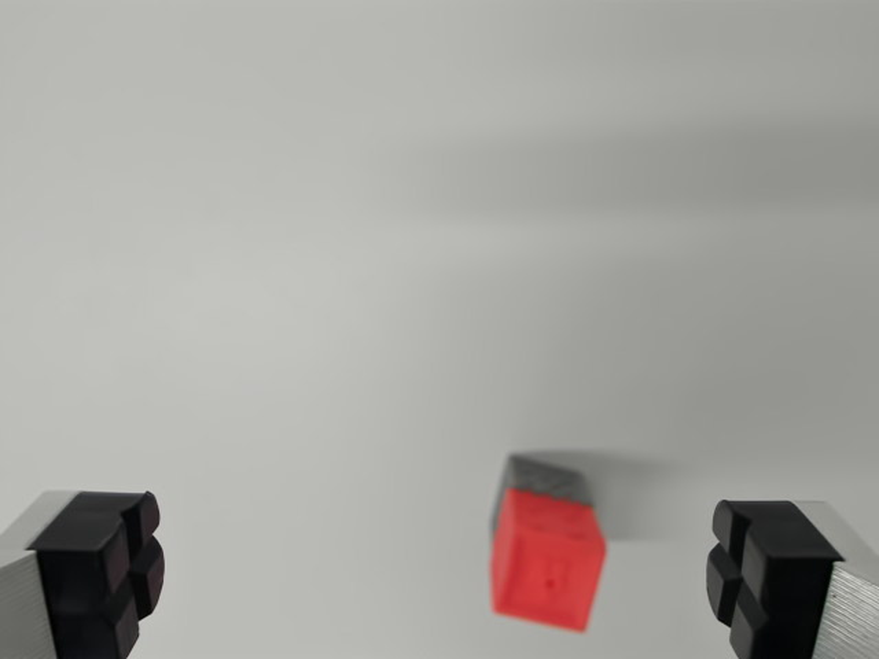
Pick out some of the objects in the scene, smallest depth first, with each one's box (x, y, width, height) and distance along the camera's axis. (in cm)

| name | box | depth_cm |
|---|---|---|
| red block | [492, 489, 114, 143] | 38.9 |
| gray block | [490, 454, 102, 80] | 46.6 |

